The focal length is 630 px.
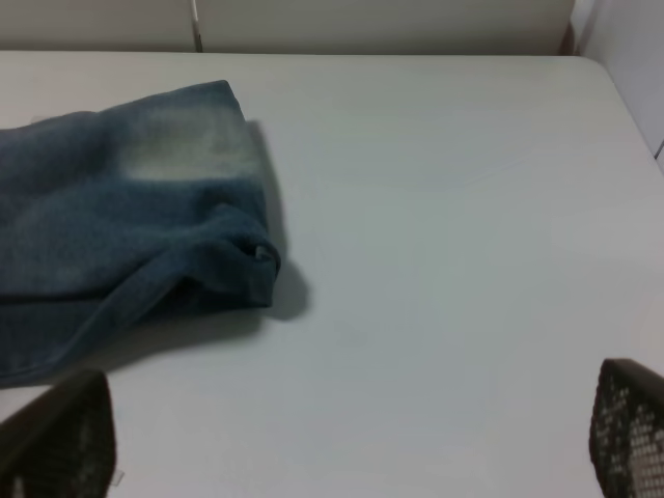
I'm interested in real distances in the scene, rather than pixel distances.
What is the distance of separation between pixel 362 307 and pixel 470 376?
91 mm

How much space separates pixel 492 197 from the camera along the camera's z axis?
1.804 feet

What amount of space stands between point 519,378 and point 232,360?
0.20m

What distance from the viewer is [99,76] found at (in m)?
0.64

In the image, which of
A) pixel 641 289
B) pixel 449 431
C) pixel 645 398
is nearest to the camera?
pixel 645 398

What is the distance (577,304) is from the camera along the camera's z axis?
0.48 meters

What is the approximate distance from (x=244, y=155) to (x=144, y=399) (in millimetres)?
219

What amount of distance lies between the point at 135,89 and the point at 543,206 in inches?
15.87

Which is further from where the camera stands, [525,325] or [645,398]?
[525,325]

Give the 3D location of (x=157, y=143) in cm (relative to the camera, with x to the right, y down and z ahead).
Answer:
(-15.1, -9.1, 54.1)

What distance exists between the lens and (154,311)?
17.87 inches

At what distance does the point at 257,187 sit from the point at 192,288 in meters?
0.10

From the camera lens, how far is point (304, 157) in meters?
0.57

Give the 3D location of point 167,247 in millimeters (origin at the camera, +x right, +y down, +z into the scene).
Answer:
(-124, -2, 470)

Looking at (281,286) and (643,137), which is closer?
(281,286)

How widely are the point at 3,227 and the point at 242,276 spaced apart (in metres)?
0.18

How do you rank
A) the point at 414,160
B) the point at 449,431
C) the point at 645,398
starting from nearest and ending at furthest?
the point at 645,398, the point at 449,431, the point at 414,160

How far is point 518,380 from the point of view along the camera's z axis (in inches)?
17.05

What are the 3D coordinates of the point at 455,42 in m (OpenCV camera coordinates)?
(0.135, -0.232, 0.708)

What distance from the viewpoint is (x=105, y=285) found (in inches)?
17.39

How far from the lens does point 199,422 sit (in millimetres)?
405

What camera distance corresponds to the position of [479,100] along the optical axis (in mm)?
641
